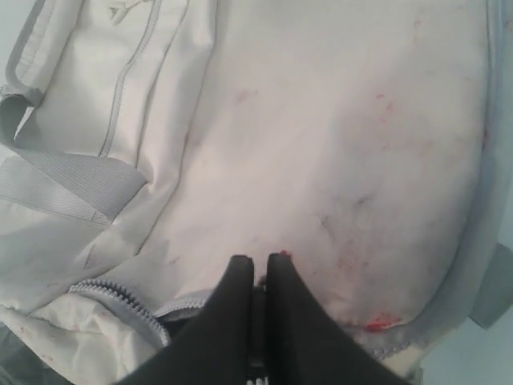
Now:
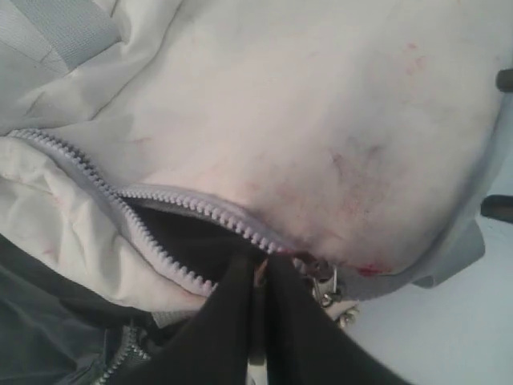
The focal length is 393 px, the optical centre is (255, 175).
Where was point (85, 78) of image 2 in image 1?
[124, 222]
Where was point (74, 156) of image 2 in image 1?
[116, 294]
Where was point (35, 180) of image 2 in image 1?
[88, 325]
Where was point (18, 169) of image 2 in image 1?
[75, 320]
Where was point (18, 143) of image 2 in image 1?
[75, 297]
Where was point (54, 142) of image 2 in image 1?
[100, 287]
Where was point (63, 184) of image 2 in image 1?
[109, 323]
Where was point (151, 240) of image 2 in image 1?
hidden
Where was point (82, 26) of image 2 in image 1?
[114, 182]
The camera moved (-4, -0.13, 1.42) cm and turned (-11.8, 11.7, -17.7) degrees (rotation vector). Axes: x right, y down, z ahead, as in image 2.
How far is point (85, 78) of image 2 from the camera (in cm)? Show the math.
Match in image 1: (124, 222)
Lens distortion: small
With the camera's turn undone = (124, 222) rotated by (11.8, -11.7, 17.7) degrees = (30, 82)
Disparity in x = 30 - 85 = -55 px
Pixels from centre = 30 - 255 = -225 px
Depth = (focal length * move right - pixels from centre * move ahead) / disparity = (393 * (-4) - (-225) * 1.42) / (-55) = (-1572 - (-319.5)) / (-55) = -1252.5 / (-55) = 22.8 cm
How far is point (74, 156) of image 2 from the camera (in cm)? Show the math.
Match in image 1: (116, 294)
Lens distortion: small
With the camera's turn undone = (116, 294) rotated by (11.8, -11.7, 17.7) degrees = (4, 155)
Disparity in x = 4 - 74 = -70 px
Pixels from centre = 4 - 255 = -251 px
Depth = (focal length * move right - pixels from centre * move ahead) / disparity = (393 * (-4) - (-251) * 1.42) / (-70) = (-1572 - (-356.42)) / (-70) = -1215.58 / (-70) = 17.4 cm
